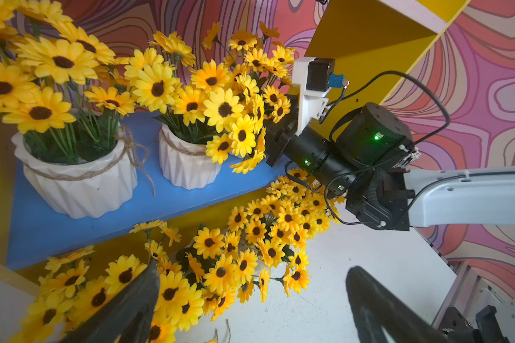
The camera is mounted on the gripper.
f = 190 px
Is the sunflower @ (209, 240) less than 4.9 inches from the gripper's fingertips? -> no
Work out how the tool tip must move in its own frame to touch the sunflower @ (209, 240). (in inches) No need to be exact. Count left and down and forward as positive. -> (+2, +4, +5)
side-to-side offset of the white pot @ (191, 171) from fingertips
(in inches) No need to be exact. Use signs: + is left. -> +3
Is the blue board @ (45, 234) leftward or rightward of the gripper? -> left
